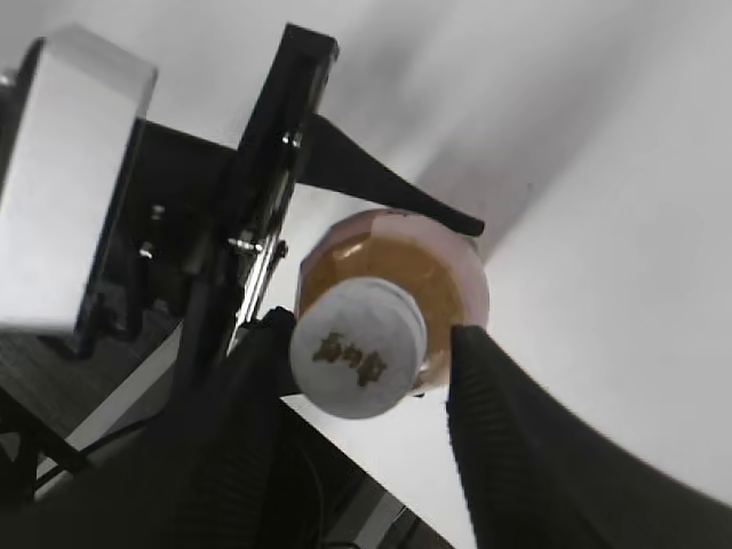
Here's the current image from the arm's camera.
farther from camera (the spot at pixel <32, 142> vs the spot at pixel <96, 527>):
the spot at pixel <32, 142>
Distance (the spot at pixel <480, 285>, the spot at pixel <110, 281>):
113 mm
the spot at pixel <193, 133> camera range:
358 mm
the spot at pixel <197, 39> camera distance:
350 mm
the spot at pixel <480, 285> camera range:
170 mm
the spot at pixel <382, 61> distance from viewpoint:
328 mm
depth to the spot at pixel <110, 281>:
174 mm
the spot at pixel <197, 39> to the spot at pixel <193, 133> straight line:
57 mm
